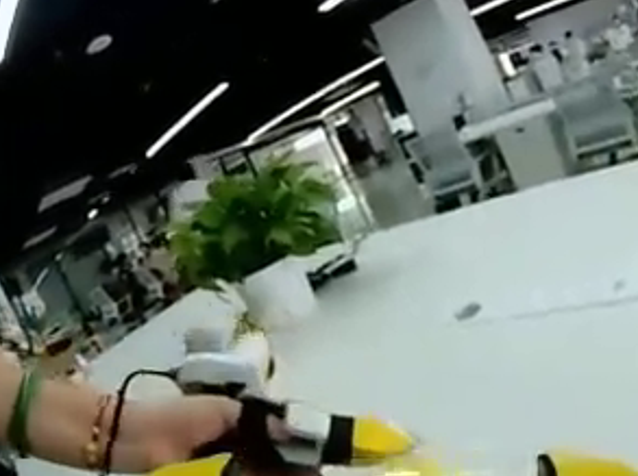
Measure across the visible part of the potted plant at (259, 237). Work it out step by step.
Real size ≈ 27.8 cm
Edges: (233, 284), (302, 166)
Apparent size = √((302 - 233)² + (284 - 166)²) = 137 px
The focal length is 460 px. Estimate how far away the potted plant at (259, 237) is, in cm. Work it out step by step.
Depth = focal length · real size / apparent size = 460 · 27.8 / 137 = 93.3 cm
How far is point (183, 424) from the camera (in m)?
0.29
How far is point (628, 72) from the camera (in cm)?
271.2
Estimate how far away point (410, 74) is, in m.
5.29
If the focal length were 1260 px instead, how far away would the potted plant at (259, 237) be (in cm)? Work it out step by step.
Depth = focal length · real size / apparent size = 1260 · 27.8 / 137 = 255.7 cm
